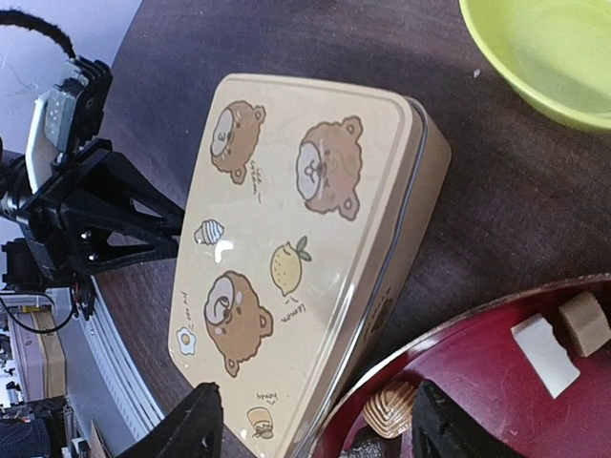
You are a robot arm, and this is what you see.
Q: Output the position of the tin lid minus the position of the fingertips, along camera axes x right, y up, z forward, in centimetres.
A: (-0.5, 8.3, 4.0)
